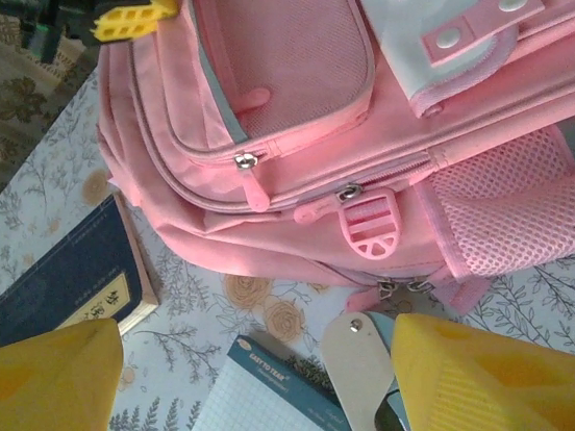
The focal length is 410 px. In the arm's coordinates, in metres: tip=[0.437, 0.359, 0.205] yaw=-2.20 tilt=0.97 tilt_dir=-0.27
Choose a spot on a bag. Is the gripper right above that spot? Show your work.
Bag: at (275, 138)
Where the gripper would land: (385, 355)
Error right in the image ~ -0.038 m
Error up in the image ~ 0.121 m
Image right, in the arm's axes = (cos(yaw), sin(yaw)) = (cos(-2.20), sin(-2.20)) = (-0.589, -0.808)
Image up, in the arm's axes = (-sin(yaw), cos(yaw)) = (0.808, -0.589)
Move = error right * image right + error up * image up = -0.038 * (-0.589, -0.808) + 0.121 * (0.808, -0.589) = (0.120, -0.041) m
Target = tip + move = (0.437, 0.359) + (0.120, -0.041) = (0.557, 0.318) m
Distance to move = sqrt(0.120**2 + (-0.041)**2) = 0.127 m
Lined up (within 0.02 m)? 0.127 >= 0.02, so no
